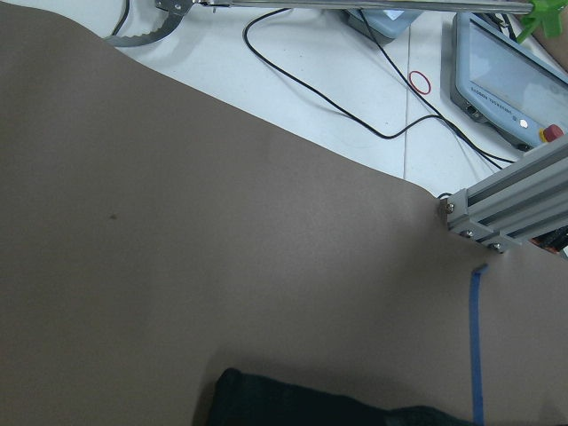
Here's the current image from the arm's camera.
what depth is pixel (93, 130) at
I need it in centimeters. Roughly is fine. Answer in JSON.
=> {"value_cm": 26}
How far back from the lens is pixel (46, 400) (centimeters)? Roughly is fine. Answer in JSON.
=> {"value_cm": 19}
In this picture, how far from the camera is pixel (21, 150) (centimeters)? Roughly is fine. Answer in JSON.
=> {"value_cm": 23}
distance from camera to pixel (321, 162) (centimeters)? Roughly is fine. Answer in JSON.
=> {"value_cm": 33}
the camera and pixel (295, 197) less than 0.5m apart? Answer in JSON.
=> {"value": true}
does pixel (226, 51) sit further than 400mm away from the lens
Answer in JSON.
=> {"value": true}
